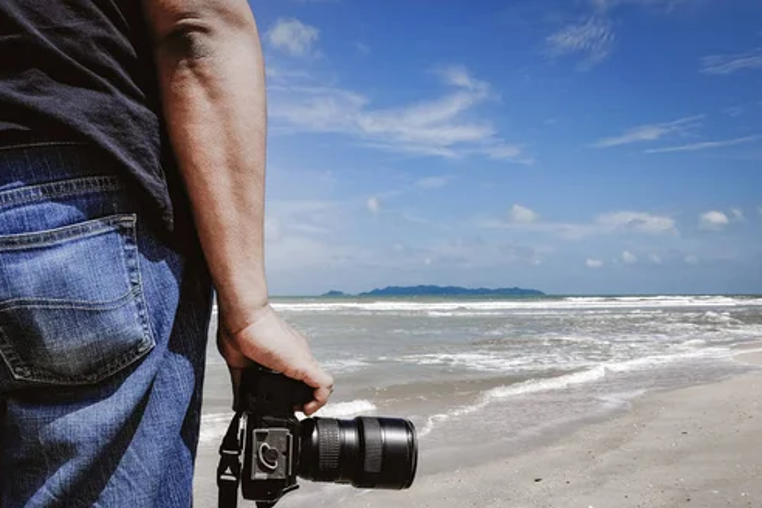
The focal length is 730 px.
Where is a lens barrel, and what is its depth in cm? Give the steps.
Location: (360, 451)
Opposite edges: (299, 448), (417, 456)
Apparent span = √((417 - 299)² + (456 - 448)²) = 118 px
Actual span ≈ 13.2 cm
Depth = focal length × actual span / apparent span = 730 × 13.2 / 118 = 81.7 cm
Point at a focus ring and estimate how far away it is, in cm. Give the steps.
Location: (329, 445)
Opposite edges: (327, 417), (327, 476)
Apparent span = 476 - 417 = 59 px
Actual span ≈ 6.5 cm
Depth = focal length × actual span / apparent span = 730 × 6.5 / 59 = 80.4 cm
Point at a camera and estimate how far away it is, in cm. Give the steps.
Location: (316, 443)
Opposite edges: (245, 426), (417, 465)
Apparent span = √((417 - 245)² + (465 - 426)²) = 176 px
Actual span ≈ 19.3 cm
Depth = focal length × actual span / apparent span = 730 × 19.3 / 176 = 80.1 cm
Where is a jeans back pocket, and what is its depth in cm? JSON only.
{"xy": [62, 299], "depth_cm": 58.2}
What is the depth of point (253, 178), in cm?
66.9
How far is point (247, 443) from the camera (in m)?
0.743
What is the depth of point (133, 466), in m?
0.627
